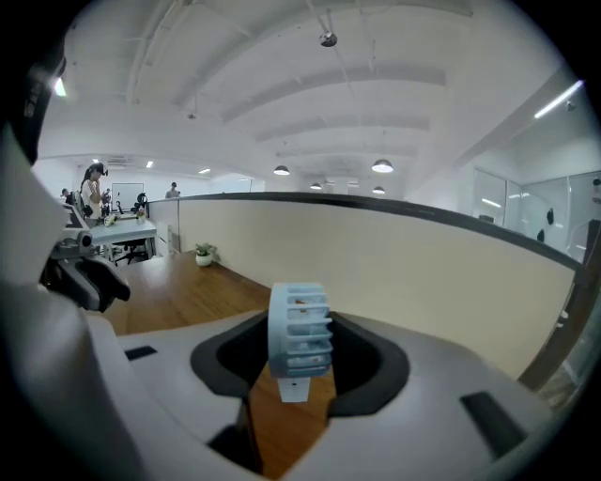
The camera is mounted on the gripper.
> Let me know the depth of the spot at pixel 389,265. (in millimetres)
Around 253 mm.
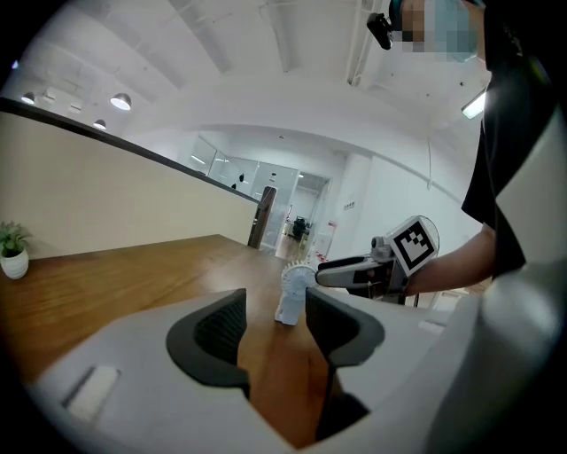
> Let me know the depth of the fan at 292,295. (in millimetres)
Around 230 mm.
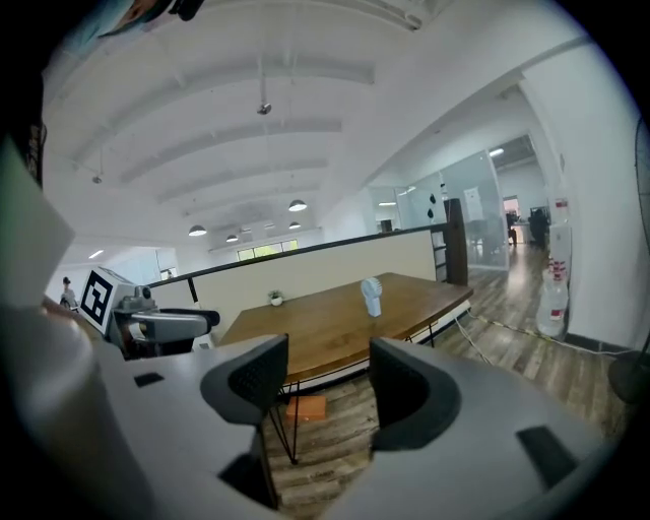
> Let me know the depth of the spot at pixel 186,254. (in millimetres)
Around 4461 mm.
